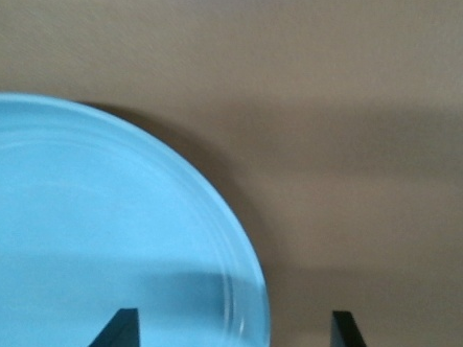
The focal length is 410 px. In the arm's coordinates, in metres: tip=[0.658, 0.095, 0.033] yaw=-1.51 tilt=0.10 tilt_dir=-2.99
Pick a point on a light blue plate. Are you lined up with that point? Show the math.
Light blue plate: pixel (68, 220)
Where the gripper would land: (240, 303)
Gap right in the image ~ -0.076 m
Gap up in the image ~ 0.039 m
Image right, in the arm's axes = (cos(yaw), sin(yaw)) = (cos(-1.51), sin(-1.51)) = (0.061, -0.998)
Image up, in the arm's axes = (-sin(yaw), cos(yaw)) = (0.998, 0.061)
Move = gap right * image right + gap up * image up = -0.076 * (0.061, -0.998) + 0.039 * (0.998, 0.061) = (0.034, 0.078) m
New position = tip + move = (0.658, 0.095) + (0.034, 0.078) = (0.692, 0.173) m
Distance to move = sqrt(0.034**2 + 0.078**2) = 0.085 m
Lined up (within 0.02 m)? 0.085 >= 0.02, so no
